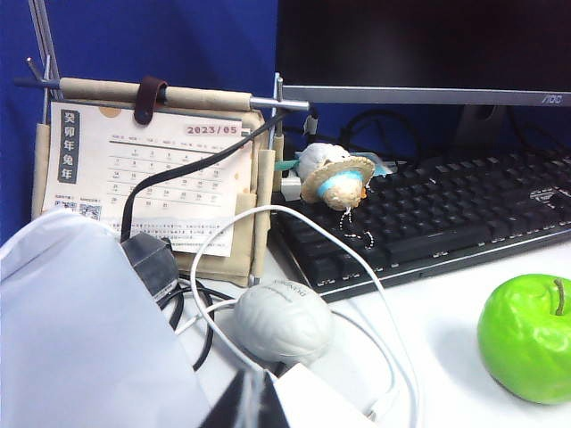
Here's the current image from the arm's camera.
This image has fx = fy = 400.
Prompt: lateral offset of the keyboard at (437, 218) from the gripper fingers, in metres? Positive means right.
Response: 0.150

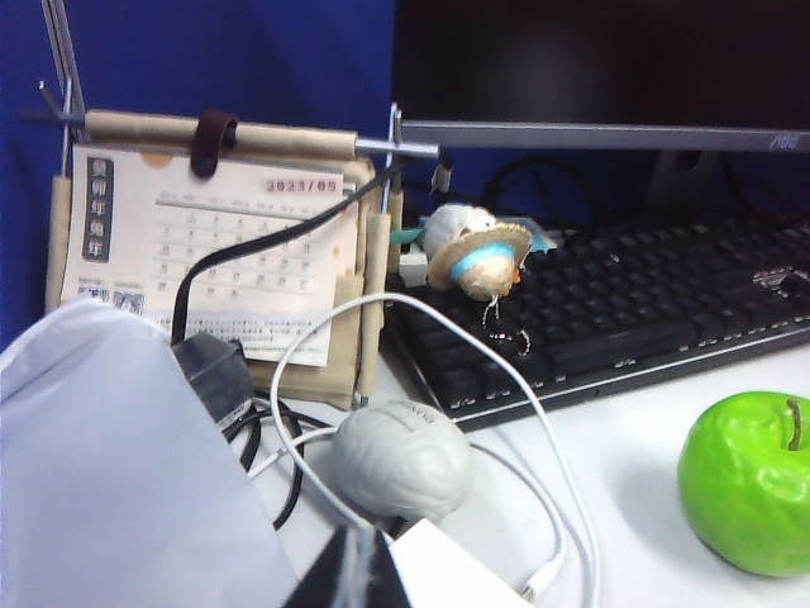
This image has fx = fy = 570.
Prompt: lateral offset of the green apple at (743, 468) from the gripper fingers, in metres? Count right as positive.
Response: 0.150

